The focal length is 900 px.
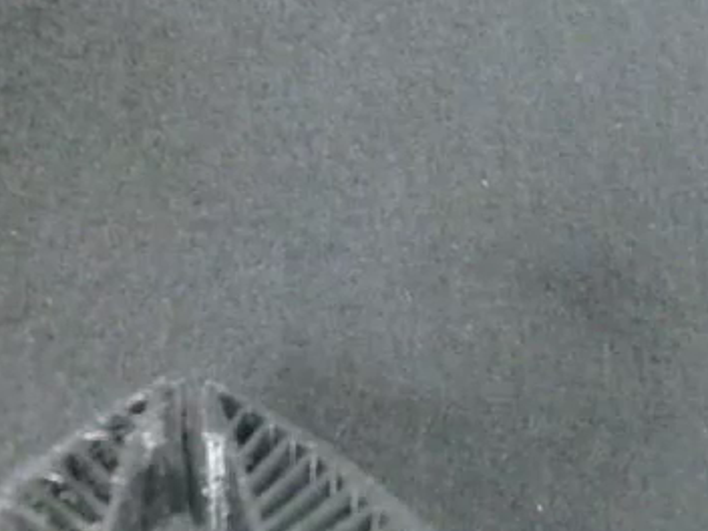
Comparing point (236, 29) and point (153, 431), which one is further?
point (236, 29)

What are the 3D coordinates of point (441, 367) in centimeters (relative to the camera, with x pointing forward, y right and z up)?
(18.7, 1.8, -2.1)

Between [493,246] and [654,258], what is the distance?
1.55 inches

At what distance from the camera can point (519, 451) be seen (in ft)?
0.611

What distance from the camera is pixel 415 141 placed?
0.664ft

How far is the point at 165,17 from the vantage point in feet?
0.635

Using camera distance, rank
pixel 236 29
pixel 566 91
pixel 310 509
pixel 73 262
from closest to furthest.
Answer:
1. pixel 310 509
2. pixel 73 262
3. pixel 236 29
4. pixel 566 91

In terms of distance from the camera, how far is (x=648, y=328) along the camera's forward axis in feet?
0.673

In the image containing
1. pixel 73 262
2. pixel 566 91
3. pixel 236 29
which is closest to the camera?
pixel 73 262

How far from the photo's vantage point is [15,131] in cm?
17.5

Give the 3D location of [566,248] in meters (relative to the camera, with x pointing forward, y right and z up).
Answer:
(0.206, 0.047, 0.004)

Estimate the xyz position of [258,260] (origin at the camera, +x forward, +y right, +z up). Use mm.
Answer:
(182, -19, 1)

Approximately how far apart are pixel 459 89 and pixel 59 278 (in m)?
0.100

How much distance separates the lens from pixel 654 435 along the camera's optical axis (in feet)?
0.647

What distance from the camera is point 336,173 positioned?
19.4cm

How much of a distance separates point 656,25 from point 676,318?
7.6 centimetres

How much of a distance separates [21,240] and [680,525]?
0.476ft

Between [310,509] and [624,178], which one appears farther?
[624,178]

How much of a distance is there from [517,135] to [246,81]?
6.3cm

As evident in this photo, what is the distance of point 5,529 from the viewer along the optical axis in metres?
0.096

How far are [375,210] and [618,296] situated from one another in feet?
0.191

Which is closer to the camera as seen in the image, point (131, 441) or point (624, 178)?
point (131, 441)

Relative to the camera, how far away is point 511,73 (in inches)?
8.53
